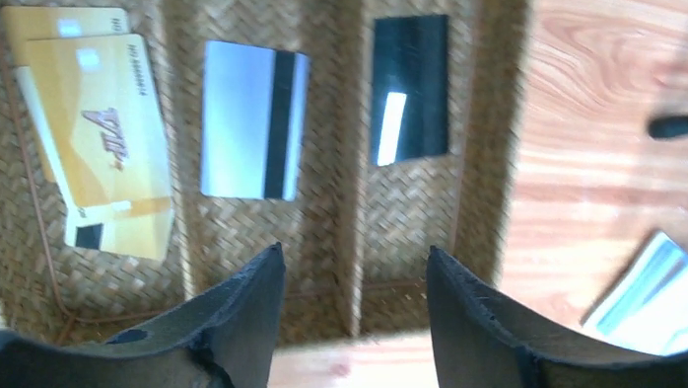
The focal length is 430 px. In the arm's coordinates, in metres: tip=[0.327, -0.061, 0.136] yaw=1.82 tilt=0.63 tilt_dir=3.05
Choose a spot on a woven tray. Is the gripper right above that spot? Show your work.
Woven tray: at (83, 299)
Spot straight below the gripper: (308, 176)
Gap right in the image ~ -0.137 m
Gap up in the image ~ -0.070 m
Image right, in the arm's axes = (cos(yaw), sin(yaw)) = (cos(1.82), sin(1.82)) = (-0.247, 0.969)
Image up, in the arm's axes = (-sin(yaw), cos(yaw)) = (-0.969, -0.247)
Move = gap right * image right + gap up * image up = -0.137 * (-0.247, 0.969) + (-0.070) * (-0.969, -0.247) = (0.102, -0.115) m
New position = tip + move = (0.327, -0.061) + (0.102, -0.115) = (0.429, -0.176) m
Length of the move = sqrt(0.102**2 + (-0.115)**2) = 0.154 m
Lined up (within 0.02 m)? 0.154 >= 0.02, so no
